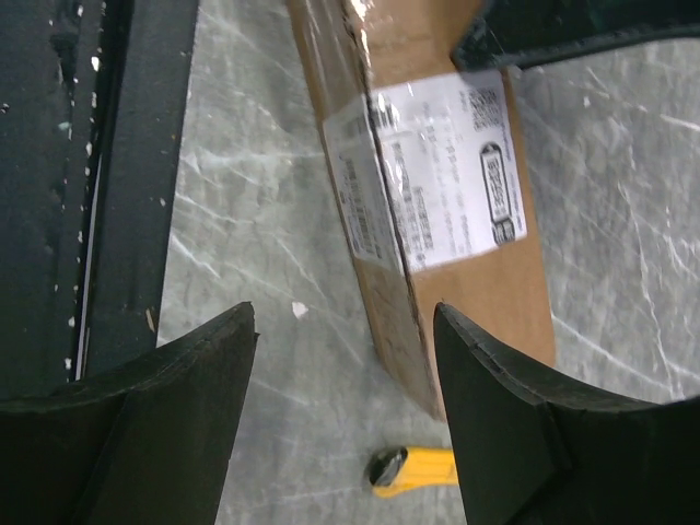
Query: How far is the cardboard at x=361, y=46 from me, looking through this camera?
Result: Approximately 16.4 centimeters.
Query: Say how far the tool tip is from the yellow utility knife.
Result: 16.5 centimeters in a straight line.
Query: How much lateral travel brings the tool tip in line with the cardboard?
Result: Roughly 0.6 centimeters right for the cardboard.
